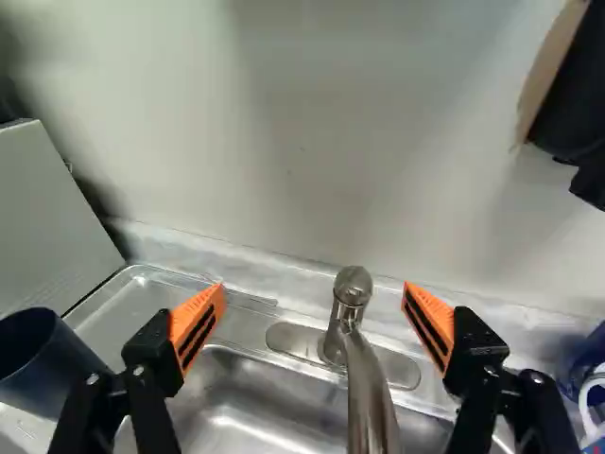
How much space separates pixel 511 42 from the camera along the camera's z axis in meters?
0.193

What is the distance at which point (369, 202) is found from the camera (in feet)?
1.070

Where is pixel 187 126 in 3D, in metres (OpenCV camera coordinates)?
(-0.182, -0.163, 0.330)

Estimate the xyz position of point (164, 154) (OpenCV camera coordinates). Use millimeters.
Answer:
(-242, -137, 372)

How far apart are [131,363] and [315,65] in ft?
0.979

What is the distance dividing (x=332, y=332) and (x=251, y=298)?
0.207 metres

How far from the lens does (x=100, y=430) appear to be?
91mm

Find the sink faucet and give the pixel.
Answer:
(369,388)

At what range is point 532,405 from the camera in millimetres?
88

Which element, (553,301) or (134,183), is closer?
(553,301)

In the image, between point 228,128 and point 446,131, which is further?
point 228,128

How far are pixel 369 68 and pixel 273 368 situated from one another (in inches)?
17.19

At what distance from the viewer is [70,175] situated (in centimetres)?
35.9

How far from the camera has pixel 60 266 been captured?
1.212ft

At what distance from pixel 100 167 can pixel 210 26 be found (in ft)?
1.187

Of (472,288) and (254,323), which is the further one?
(254,323)

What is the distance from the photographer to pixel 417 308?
154 mm

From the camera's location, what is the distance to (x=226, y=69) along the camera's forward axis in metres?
0.271
